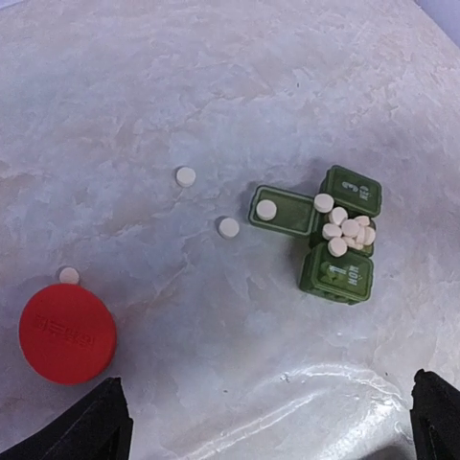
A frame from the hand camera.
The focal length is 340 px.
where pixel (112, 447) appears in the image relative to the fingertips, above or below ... Below
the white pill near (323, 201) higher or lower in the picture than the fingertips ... Higher
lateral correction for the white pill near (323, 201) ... Right
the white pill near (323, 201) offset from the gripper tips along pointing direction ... 13 cm
